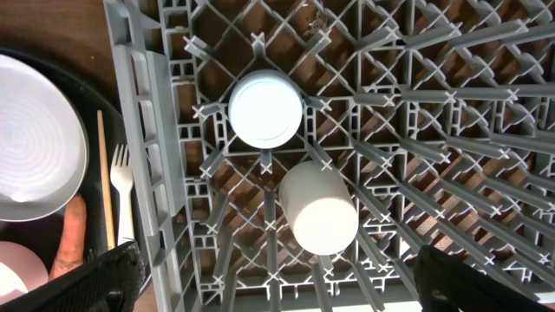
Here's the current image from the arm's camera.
[request] How far is the point at 504,53 from me, looking through this camera?
[reply] 12.1 in
[request] Which is more close to camera, the point at 417,174 or the point at 336,182?
[reply] The point at 336,182
[request] How far does the point at 170,143 sit from the point at 504,53?
[reply] 14.7 in
[request] Measure the straight-line distance from the point at 527,139 to the point at 336,182.
[reply] 8.0 in
[request] the point at 527,139 further from lens than the point at 45,241
[reply] Nope
[request] Looking at this photo, what's the depth of the point at 170,143?
[reply] 11.3 in
